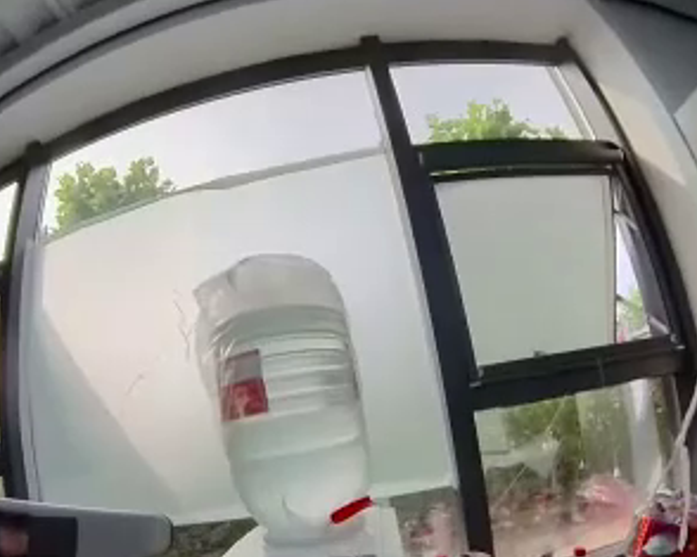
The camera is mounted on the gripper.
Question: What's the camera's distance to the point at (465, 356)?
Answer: Depth: 38.7 in.

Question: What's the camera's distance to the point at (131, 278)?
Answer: Depth: 50.0 in.

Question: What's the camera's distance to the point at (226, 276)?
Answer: Depth: 22.2 in.

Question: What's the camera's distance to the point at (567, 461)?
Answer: Depth: 41.6 in.

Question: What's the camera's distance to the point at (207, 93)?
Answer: Depth: 60.8 in.

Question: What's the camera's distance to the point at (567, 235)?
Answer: Depth: 49.0 in.

